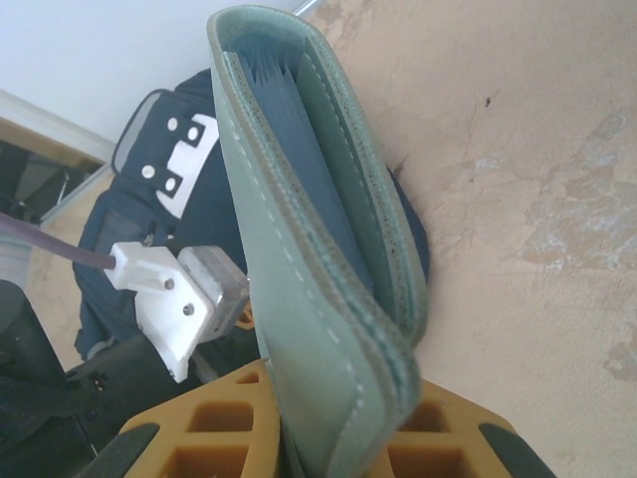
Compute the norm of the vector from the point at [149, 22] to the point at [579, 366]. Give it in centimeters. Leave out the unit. 65.0
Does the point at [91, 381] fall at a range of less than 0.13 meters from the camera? no
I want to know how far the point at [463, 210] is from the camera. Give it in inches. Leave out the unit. 12.2
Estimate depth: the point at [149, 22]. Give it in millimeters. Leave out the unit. 565
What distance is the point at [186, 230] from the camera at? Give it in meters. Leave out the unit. 0.387
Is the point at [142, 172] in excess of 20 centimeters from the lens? yes
